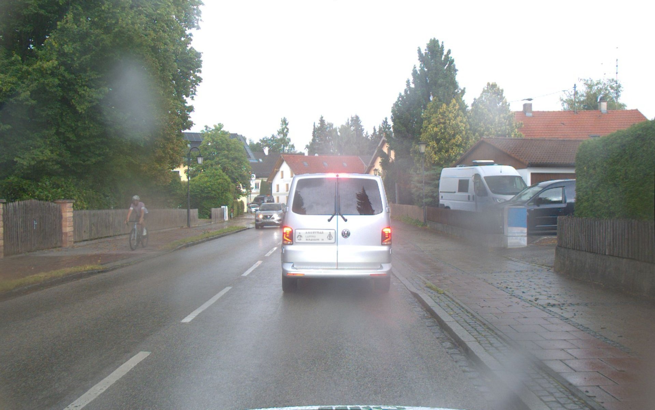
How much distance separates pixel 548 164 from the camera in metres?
23.4

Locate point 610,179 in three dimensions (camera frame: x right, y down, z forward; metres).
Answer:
(4.79, -0.37, 9.52)

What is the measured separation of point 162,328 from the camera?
21.5 ft

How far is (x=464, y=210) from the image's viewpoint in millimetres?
23606

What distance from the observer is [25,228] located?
49.7 feet

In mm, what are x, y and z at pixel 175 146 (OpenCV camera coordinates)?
(-6911, -2311, 24255)

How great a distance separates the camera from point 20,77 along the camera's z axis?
15954 mm

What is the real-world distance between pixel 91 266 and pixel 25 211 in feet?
13.4

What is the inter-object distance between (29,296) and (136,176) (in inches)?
632

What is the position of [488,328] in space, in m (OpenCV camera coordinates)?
(1.77, 1.38, 6.27)

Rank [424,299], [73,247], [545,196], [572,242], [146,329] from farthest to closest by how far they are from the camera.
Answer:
[545,196], [73,247], [572,242], [424,299], [146,329]

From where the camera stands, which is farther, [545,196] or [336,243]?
[545,196]

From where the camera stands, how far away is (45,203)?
1634cm

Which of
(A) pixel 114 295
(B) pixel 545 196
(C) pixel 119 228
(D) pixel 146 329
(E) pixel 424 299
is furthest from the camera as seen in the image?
(C) pixel 119 228

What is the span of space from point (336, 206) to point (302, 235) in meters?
0.70

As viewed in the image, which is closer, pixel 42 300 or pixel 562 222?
pixel 42 300

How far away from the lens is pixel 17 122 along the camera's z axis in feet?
55.8

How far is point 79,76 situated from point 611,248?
15476 mm

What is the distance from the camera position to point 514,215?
1681cm

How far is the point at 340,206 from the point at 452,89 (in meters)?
24.8

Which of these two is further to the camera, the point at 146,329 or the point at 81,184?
the point at 81,184

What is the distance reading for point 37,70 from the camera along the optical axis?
15235mm

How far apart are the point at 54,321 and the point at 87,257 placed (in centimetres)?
883
